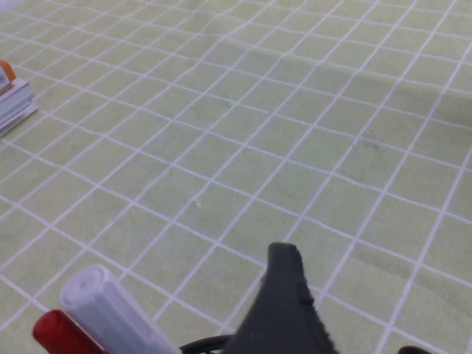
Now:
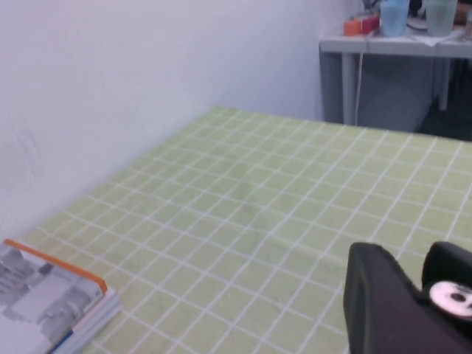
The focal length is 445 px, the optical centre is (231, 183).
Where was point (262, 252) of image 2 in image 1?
[214, 55]
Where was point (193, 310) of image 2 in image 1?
[126, 109]
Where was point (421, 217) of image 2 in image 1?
[402, 17]
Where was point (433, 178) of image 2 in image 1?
out of view
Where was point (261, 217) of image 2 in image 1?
[215, 24]
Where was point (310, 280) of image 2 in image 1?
[267, 78]
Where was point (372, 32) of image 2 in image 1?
out of view
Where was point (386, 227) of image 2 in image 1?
[361, 28]
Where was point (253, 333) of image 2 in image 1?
[196, 127]
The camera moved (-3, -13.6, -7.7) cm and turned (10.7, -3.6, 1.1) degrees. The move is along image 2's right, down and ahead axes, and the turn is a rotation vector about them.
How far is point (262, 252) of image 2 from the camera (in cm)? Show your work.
In image 1: (214, 55)
Lens distortion: small
Without the rotation = (214, 55) rotated by (-10.7, 3.6, -1.1) degrees = (241, 141)
Shift in y = 141 - 252 = -111 px
Pixels from centre = 141 - 183 = -42 px
Depth = (focal length * move down - pixels from centre * move ahead) / shift = (445 * (-13.6) - (-42) * (-7.7)) / (-111) = (-6052 - 323.4) / (-111) = -6375.4 / (-111) = 57.4 cm
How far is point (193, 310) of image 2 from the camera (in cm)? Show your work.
In image 1: (126, 109)
Lens distortion: small
Without the rotation = (126, 109) rotated by (-10.7, 3.6, -1.1) degrees = (156, 195)
Shift in y = 195 - 310 = -115 px
Pixels from centre = 195 - 183 = 12 px
Depth = (focal length * move down - pixels from centre * move ahead) / shift = (445 * (-13.6) - 12 * (-7.7)) / (-115) = (-6052 - (-92.4)) / (-115) = -5959.6 / (-115) = 51.8 cm
